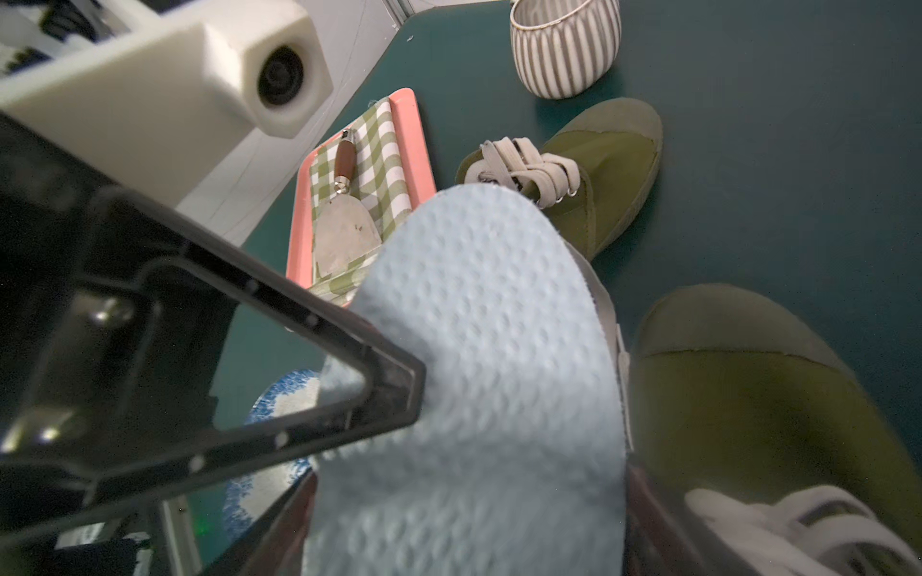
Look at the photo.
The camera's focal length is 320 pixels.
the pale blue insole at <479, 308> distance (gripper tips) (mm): 46
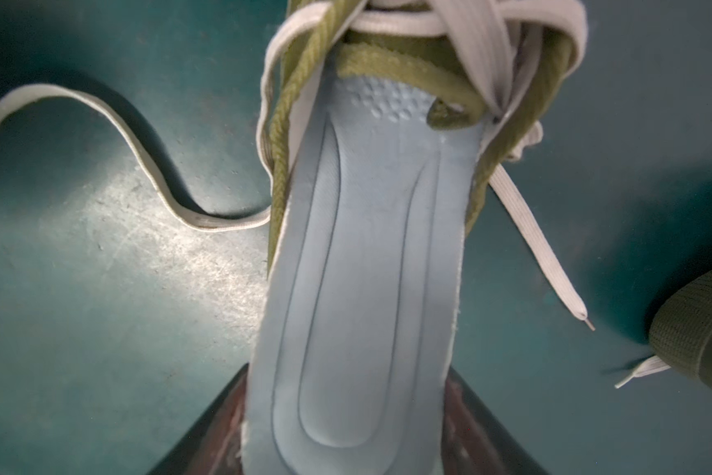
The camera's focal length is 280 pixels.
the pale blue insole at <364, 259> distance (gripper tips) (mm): 42
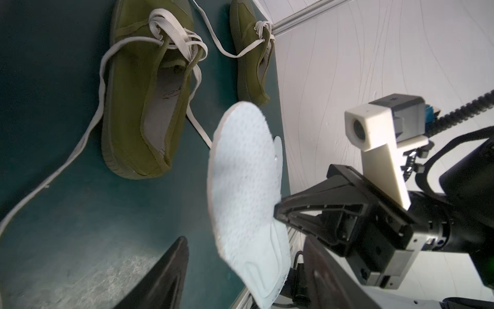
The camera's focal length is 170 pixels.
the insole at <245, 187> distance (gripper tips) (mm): 39
